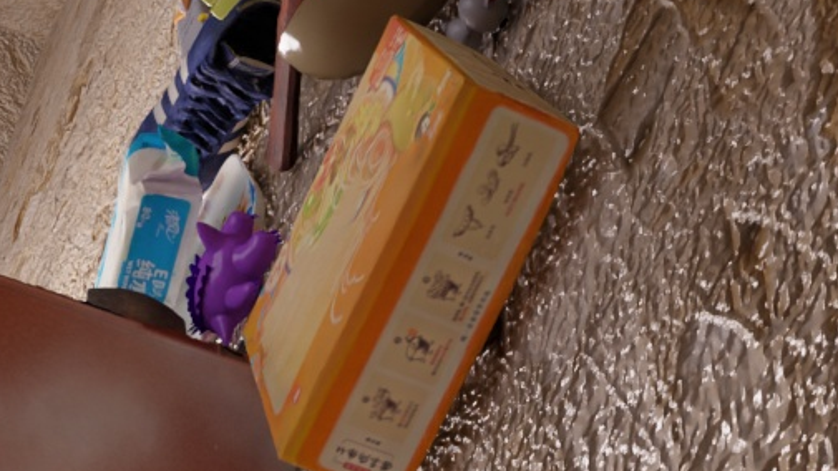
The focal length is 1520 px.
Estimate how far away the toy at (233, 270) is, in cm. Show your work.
Edges: (250, 213), (195, 330)
Actual span ≈ 9.4 cm
Span in the image = √((250 − 195)² + (330 − 213)²) = 129 px
Depth = focal length × actual span / span in the image = 1520 × 9.4 / 129 = 110.8 cm
